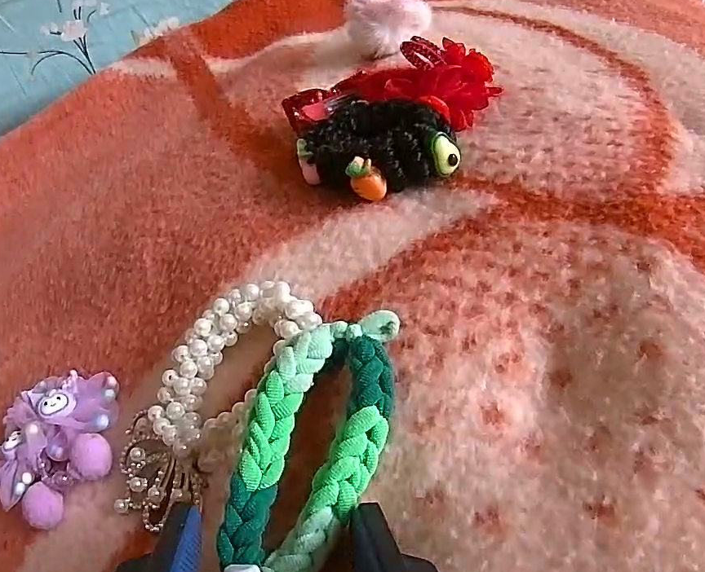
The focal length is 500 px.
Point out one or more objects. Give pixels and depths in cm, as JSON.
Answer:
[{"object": "rhinestone pearl clip", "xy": [157, 480], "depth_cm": 13.8}, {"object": "orange-and-cream blanket", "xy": [626, 398], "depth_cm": 11.3}, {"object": "pale pompom", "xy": [389, 15], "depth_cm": 26.5}]

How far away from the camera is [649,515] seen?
0.088 m

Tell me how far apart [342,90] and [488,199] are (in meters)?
0.108

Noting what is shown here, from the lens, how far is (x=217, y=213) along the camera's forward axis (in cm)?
22.5

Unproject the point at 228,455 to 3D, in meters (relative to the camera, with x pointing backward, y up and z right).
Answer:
(-0.134, -0.048, -0.035)

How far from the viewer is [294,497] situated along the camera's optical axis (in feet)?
0.402

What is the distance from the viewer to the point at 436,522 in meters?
0.108

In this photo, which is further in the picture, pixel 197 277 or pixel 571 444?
pixel 197 277

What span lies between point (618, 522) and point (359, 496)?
0.063m

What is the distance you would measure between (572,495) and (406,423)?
4.8 cm

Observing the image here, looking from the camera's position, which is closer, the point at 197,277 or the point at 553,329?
the point at 553,329

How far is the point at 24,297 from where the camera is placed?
0.276 meters

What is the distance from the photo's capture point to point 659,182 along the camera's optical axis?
0.155 metres

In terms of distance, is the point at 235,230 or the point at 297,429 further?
the point at 235,230

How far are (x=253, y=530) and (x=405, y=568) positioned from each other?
42 millimetres

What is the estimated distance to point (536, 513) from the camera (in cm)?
10.1

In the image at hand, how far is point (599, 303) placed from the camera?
0.441 ft

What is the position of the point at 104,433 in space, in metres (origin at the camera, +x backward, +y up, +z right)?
(-0.166, -0.053, -0.092)
